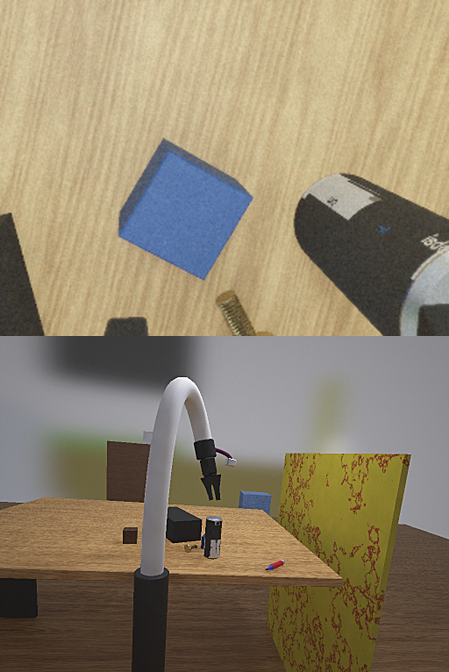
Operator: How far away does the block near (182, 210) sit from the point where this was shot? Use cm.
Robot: 25.9 cm
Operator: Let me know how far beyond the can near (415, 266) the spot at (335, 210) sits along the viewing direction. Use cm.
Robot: 7.4 cm
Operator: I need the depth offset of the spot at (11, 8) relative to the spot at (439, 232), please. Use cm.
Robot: 7.1 cm
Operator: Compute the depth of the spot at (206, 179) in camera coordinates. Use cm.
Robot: 25.8 cm
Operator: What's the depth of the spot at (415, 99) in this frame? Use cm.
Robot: 31.6 cm
